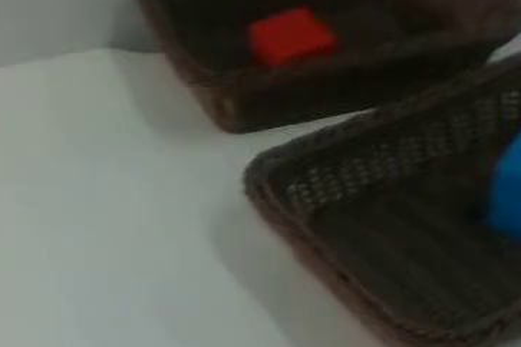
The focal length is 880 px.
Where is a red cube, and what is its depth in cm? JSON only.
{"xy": [290, 33], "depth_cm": 67.5}
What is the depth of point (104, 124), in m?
0.710
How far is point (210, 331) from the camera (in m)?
0.546
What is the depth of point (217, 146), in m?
0.683
